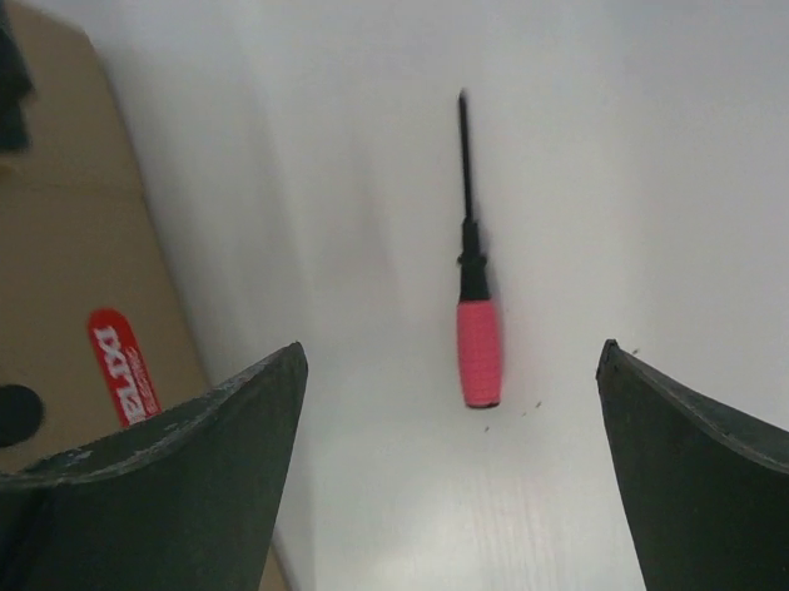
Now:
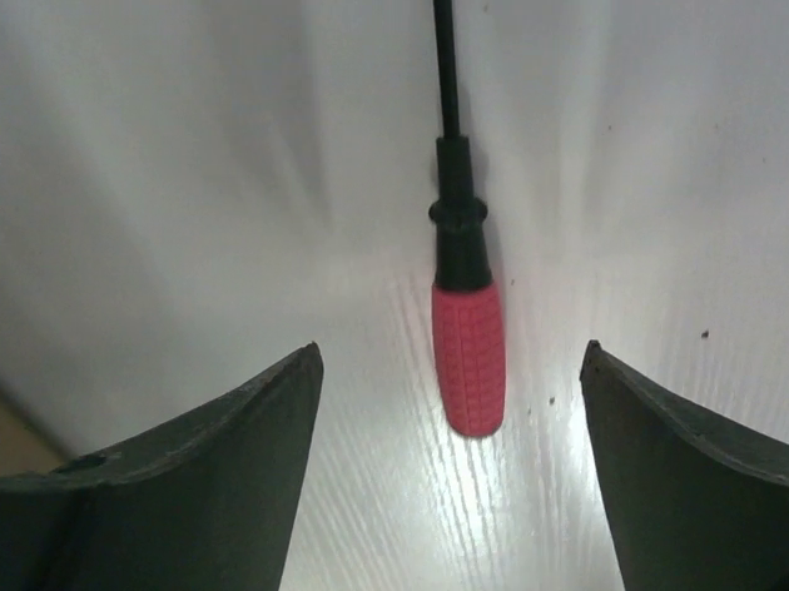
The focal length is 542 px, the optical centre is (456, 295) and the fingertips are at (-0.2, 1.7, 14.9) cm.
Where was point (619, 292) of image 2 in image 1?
[591, 316]
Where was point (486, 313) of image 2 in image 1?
[487, 317]
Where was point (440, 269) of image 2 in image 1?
[462, 291]
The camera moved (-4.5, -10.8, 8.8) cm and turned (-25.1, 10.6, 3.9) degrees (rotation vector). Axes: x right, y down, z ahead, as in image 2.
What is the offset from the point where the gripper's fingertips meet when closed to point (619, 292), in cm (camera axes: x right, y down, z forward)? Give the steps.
Match in image 1: (591, 316)
Lens distortion: small
Corrected for the turn = (591, 316) rotated by (25.1, -10.6, -3.9) degrees = (486, 62)
Disparity in y = 62 − 292 = -230 px
Pixels from centre = 62 − 295 = -233 px
Depth = (focal length × move down − pixels from centre × move ahead) / disparity = (542 × (-10.8) − (-233) × 8.8) / (-230) = (-5853.6 − (-2050.4)) / (-230) = -3803.2 / (-230) = 16.5 cm
Right of the camera = (x − centre x) × depth / focal length = (619 − 456) × 16.5 / 542 = 5.0 cm
Down from the camera = (y − centre y) × depth / focal length = (292 − 295) × 16.5 / 542 = -0.1 cm
From the fingertips = (right, down, depth) − fingertips = (5.0, -0.1, 16.5) − (-0.2, 1.7, 14.9) = (5.2, -1.8, 1.6) cm
Between the fingers? no
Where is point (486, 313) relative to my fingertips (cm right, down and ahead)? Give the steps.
Match in image 1: (487, 317)
Lens distortion: small
Corrected for the turn = (487, 317) rotated by (25.1, -10.6, -3.9) degrees = (376, 67)
Disparity in y = 67 − 313 = -246 px
Pixels from centre = 67 − 295 = -228 px
Depth = (focal length × move down − pixels from centre × move ahead) / disparity = (542 × (-10.8) − (-228) × 8.8) / (-246) = (-5853.6 − (-2006.4)) / (-246) = -3847.2 / (-246) = 15.6 cm
Right of the camera = (x − centre x) × depth / focal length = (486 − 456) × 15.6 / 542 = 0.9 cm
Down from the camera = (y − centre y) × depth / focal length = (313 − 295) × 15.6 / 542 = 0.5 cm
From the fingertips = (right, down, depth) − fingertips = (0.9, 0.5, 15.6) − (-0.2, 1.7, 14.9) = (1.1, -1.2, 0.7) cm
Between the fingers? maybe
